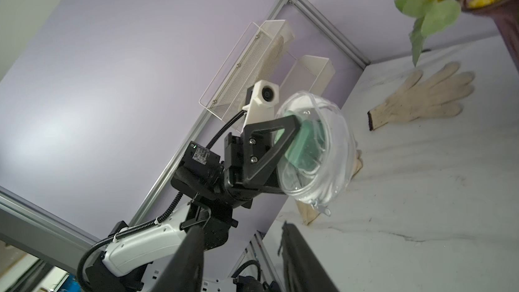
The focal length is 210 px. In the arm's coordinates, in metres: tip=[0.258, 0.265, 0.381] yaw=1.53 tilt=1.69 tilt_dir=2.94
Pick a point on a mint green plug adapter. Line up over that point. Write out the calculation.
Mint green plug adapter: at (299, 144)
Going straight down, the gripper lands: below the image
Gap right in the image ≈ 0.033 m
Gap up in the image ≈ 0.098 m
Image right, in the arm's axes = (cos(yaw), sin(yaw)) = (cos(1.53), sin(1.53)) = (0.041, 0.999)
Image up, in the arm's axes = (-sin(yaw), cos(yaw)) = (-0.999, 0.041)
Move = gap right · image right + gap up · image up = 0.033 · (0.041, 0.999) + 0.098 · (-0.999, 0.041) = (-0.097, 0.037) m
New position = tip + move = (0.258, 0.265) + (-0.097, 0.037) = (0.161, 0.302) m
Length of the move = √((-0.097)² + 0.037²) = 0.104 m
Lined up to begin with (within 0.02 m)? 0.104 ≥ 0.02, so no
